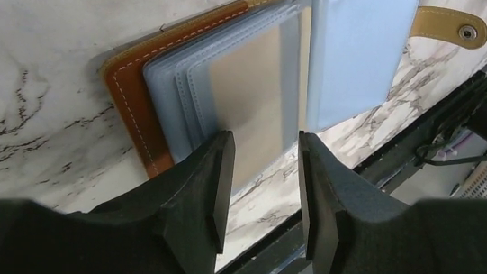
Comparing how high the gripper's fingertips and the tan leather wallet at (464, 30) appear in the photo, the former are lower.
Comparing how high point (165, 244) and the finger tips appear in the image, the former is lower.
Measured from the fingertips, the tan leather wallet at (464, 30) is 140 mm away.
